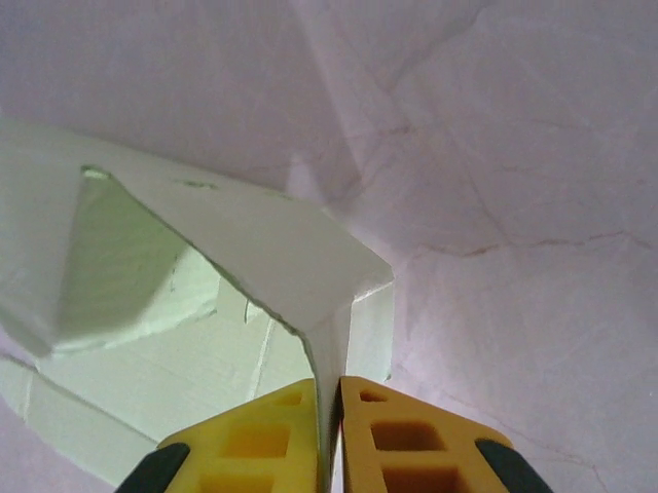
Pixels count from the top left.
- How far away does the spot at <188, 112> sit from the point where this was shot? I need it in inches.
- 7 inches
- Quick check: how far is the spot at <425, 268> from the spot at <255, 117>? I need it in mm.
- 96 millimeters
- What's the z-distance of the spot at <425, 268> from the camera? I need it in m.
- 0.16 meters
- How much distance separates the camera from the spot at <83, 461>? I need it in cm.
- 24 centimeters
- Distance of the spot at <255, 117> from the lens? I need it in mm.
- 174 millimeters
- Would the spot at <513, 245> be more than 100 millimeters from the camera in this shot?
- Yes
